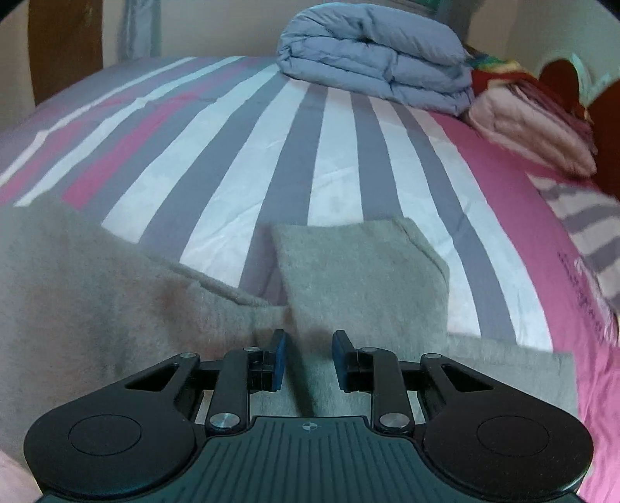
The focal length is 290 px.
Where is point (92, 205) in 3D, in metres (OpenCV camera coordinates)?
(-0.236, -0.072, 0.239)

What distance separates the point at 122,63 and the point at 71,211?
3.727 ft

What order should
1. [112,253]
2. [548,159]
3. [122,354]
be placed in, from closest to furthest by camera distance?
[122,354]
[112,253]
[548,159]

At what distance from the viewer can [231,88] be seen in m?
0.518

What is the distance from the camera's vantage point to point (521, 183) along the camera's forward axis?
50.2 centimetres

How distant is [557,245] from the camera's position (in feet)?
1.232

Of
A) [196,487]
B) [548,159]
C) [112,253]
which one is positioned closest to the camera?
[196,487]

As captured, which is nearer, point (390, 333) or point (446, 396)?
point (446, 396)

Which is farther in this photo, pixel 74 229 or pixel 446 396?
pixel 74 229

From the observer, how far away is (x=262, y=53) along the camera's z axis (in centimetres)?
120.5

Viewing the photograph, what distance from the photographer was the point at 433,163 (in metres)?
0.422

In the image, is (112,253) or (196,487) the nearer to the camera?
(196,487)

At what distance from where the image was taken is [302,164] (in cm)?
33.4

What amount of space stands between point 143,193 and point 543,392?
1.438 feet

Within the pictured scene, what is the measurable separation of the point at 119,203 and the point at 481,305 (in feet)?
1.228

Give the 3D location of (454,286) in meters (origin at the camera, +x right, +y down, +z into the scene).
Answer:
(0.133, 0.013, 0.249)

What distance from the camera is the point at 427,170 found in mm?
396

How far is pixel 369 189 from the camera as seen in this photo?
0.323 metres

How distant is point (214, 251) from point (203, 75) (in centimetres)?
67.4

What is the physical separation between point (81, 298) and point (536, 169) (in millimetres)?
971

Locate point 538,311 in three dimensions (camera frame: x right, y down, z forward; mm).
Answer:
(257, 44, 253)

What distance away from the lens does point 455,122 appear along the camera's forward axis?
0.676 meters

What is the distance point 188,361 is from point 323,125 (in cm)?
44.1
